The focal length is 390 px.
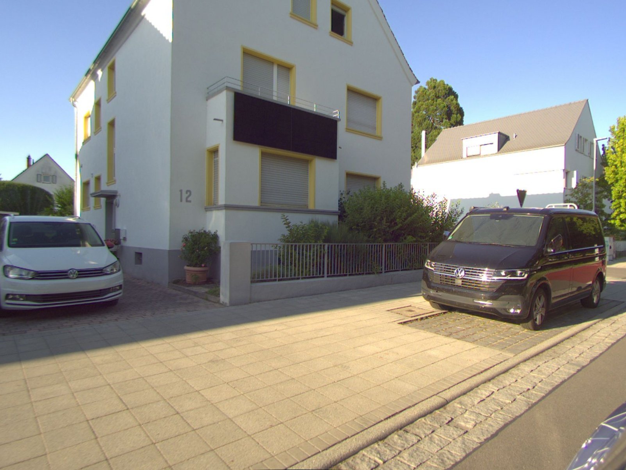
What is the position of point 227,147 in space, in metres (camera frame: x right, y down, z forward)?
(-2.08, -2.03, 9.31)

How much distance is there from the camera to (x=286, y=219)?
341 inches

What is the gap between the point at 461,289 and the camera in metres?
6.30

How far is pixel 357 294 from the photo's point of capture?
338 inches

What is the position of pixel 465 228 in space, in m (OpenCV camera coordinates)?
(2.90, -0.13, 7.49)

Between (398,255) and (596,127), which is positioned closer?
(398,255)

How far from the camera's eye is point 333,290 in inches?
350

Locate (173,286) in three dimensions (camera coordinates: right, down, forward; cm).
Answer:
(-330, 116, 909)

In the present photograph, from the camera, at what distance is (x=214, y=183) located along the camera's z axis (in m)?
10.0

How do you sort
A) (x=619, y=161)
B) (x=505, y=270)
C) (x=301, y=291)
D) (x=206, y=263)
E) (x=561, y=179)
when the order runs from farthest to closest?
(x=619, y=161)
(x=561, y=179)
(x=206, y=263)
(x=301, y=291)
(x=505, y=270)

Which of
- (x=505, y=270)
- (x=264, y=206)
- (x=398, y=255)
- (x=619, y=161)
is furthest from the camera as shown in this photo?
(x=619, y=161)

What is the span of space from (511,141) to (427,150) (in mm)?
8216

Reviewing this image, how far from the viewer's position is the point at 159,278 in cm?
988

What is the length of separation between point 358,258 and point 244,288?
3.32 m

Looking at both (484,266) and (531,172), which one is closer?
(484,266)

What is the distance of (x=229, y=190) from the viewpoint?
367 inches

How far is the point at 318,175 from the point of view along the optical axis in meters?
11.2

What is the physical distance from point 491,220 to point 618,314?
2987mm

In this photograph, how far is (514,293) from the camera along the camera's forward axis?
5.88 metres

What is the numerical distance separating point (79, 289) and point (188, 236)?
11.6 feet

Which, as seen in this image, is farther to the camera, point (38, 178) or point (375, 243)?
point (38, 178)

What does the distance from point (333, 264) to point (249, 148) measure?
11.4 ft

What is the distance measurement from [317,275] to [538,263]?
14.7 ft
